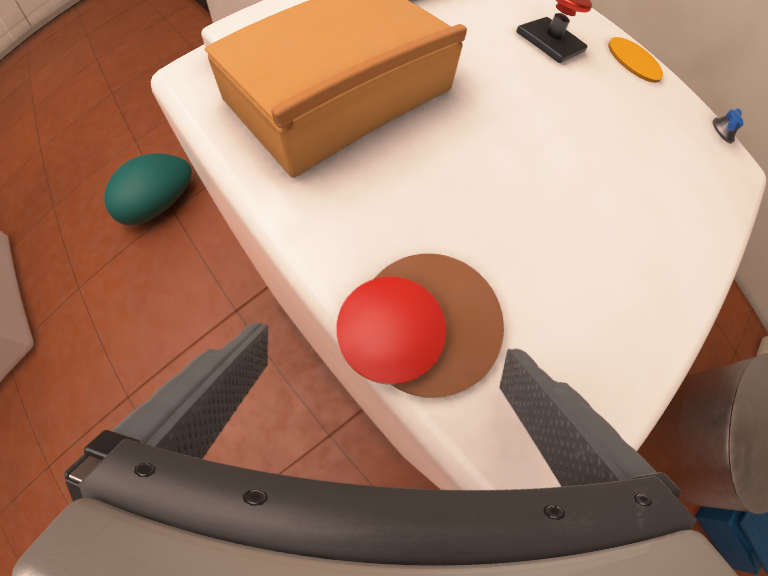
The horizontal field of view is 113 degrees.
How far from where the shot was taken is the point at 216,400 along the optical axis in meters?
0.129

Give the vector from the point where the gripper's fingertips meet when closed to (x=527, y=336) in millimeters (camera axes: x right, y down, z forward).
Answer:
(100, -3, 59)

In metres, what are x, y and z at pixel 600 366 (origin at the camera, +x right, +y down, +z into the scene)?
(0.163, 0.059, 0.259)

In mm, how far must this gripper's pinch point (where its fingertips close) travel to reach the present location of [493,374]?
90

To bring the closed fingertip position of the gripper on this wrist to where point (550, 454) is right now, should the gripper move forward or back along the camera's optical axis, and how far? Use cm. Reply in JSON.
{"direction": "back", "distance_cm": 7.0}

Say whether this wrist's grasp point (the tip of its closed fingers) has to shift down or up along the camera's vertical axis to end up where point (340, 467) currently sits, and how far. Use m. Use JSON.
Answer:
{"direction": "down", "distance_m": 0.456}

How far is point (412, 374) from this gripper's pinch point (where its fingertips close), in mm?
38

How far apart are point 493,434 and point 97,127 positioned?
1.955 metres

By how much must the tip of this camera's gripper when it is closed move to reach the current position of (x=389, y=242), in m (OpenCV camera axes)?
(0.002, -0.071, 0.076)

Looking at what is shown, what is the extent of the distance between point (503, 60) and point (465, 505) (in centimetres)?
43.1

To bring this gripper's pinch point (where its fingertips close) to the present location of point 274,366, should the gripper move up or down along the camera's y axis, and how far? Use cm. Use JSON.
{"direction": "down", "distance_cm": 18.7}

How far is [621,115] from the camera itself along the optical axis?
35.3 cm

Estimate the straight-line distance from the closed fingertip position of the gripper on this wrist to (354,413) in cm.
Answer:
89.9

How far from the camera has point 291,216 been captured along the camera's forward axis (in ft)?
0.930

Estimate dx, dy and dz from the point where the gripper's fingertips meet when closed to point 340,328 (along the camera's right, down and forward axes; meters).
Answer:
(-0.029, -0.012, 0.038)

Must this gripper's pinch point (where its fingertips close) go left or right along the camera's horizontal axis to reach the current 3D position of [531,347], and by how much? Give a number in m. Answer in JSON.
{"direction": "right", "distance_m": 0.103}

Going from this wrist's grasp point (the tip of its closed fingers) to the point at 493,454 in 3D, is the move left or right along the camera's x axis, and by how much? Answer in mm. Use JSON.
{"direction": "right", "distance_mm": 71}

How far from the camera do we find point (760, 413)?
2.089 feet

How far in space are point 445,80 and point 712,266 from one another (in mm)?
324

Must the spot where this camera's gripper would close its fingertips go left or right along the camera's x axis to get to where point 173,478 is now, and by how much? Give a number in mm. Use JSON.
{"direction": "left", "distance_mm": 43}
